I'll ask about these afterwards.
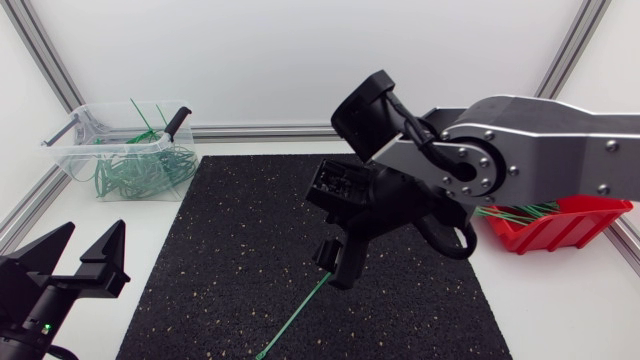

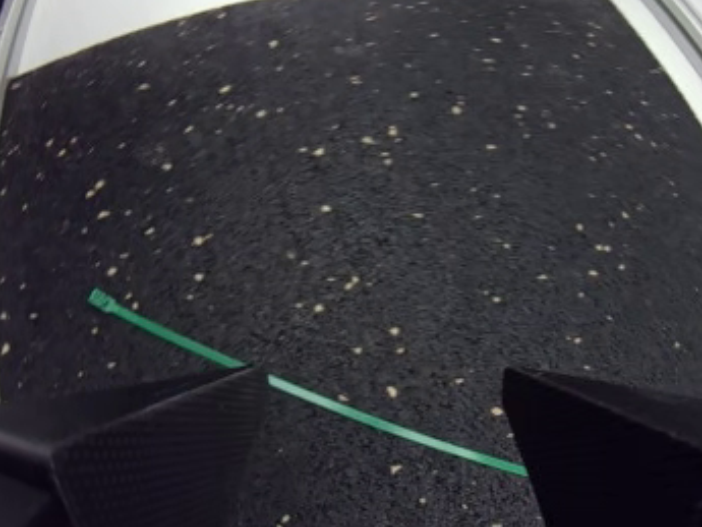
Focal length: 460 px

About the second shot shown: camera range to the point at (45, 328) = 9in
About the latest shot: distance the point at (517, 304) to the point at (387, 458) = 5in
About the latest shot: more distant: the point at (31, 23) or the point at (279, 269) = the point at (31, 23)
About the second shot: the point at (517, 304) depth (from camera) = 10in
